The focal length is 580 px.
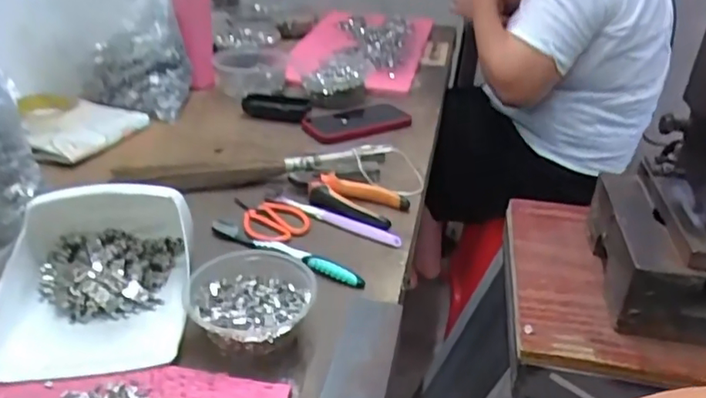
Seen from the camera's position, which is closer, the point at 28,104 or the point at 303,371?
the point at 303,371

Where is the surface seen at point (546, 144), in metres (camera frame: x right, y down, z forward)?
(0.388, -0.109, 1.165)

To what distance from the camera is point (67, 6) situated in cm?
91.5

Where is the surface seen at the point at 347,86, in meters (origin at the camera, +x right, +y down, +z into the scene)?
(-0.009, -0.195, 1.004)

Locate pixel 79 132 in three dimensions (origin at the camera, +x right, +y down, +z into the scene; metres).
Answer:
(-0.379, -0.092, 0.804)

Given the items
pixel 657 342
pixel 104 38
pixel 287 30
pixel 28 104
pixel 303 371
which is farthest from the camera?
pixel 287 30

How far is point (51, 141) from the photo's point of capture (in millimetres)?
765

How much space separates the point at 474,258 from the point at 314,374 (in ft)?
3.350

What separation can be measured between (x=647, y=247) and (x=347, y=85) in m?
0.582

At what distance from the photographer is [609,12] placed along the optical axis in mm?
1028

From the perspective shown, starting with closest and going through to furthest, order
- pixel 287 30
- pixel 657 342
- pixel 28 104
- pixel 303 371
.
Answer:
pixel 303 371, pixel 657 342, pixel 28 104, pixel 287 30

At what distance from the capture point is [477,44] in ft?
4.787

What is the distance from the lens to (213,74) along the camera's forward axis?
1.002 metres

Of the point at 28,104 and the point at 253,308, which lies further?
the point at 28,104

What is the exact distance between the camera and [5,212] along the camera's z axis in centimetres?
59.2

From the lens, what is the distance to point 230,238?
0.631 meters

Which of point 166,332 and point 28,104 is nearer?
point 166,332

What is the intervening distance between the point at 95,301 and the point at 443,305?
131.2cm

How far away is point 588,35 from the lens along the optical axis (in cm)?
103.0

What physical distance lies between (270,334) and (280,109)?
0.545 meters

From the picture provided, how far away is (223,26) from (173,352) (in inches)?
37.58

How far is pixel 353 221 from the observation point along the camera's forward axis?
25.95 inches

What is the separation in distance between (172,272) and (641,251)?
449 millimetres
